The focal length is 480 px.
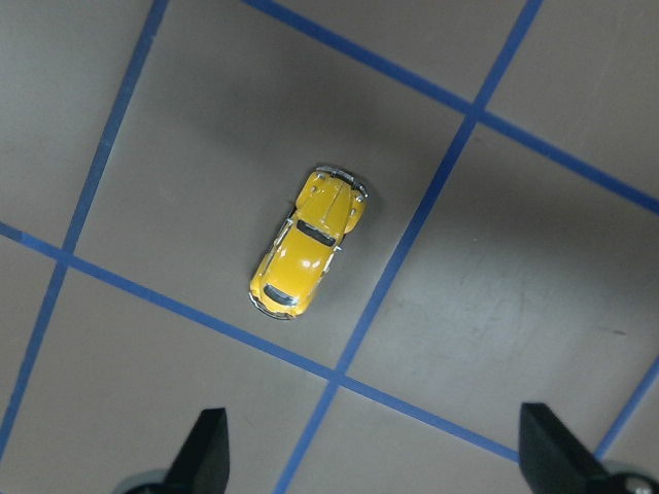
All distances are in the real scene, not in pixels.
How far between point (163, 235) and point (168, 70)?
124 mm

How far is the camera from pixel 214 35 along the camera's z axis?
34.4 centimetres

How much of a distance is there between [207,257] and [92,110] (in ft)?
0.45

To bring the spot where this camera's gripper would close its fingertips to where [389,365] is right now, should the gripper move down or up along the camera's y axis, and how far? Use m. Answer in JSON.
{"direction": "down", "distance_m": 0.043}

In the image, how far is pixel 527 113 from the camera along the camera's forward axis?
14.03 inches

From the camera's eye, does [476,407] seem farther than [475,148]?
Yes

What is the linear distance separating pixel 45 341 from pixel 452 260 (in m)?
0.34

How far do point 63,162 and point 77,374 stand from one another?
0.582 feet

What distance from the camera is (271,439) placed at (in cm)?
41.7

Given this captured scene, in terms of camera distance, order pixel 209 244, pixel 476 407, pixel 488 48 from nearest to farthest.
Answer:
pixel 488 48
pixel 209 244
pixel 476 407

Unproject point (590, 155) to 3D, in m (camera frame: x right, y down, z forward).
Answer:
(0.196, -0.069, 0.363)

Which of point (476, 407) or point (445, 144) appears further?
point (476, 407)

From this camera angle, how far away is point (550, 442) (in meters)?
0.12

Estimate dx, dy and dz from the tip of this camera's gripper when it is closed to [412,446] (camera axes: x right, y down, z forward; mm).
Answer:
(57, 118, 258)

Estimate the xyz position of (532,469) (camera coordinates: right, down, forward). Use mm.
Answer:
(57, 64, 136)

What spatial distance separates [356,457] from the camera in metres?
0.42

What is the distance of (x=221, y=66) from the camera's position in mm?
349

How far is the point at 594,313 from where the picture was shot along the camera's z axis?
39.1cm

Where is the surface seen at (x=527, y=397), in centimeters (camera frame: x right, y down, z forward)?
(16.6, 13.0, 40.9)

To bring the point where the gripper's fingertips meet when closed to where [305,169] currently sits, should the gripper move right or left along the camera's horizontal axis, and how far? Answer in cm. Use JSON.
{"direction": "left", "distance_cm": 3.4}

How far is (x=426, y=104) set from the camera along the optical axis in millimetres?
355

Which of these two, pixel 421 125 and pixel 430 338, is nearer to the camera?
pixel 421 125

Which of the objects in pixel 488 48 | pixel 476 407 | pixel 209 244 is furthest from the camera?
pixel 476 407

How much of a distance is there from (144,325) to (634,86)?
424 mm

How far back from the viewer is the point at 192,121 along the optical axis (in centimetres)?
35.8

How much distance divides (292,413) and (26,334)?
232 mm

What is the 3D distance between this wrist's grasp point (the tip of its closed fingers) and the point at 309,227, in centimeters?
19.7
